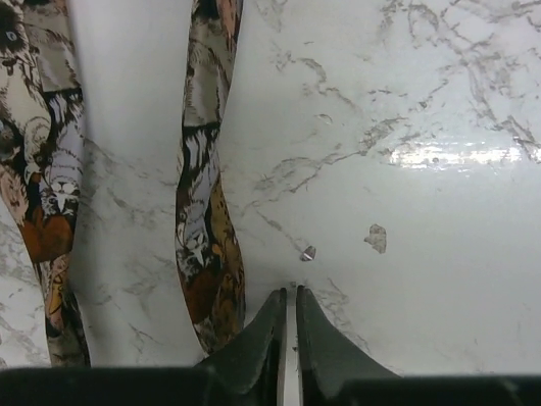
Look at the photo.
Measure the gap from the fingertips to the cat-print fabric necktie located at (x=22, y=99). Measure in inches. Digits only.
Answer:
4.2
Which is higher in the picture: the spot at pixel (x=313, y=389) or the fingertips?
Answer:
the fingertips
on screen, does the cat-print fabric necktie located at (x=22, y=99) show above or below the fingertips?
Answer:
above
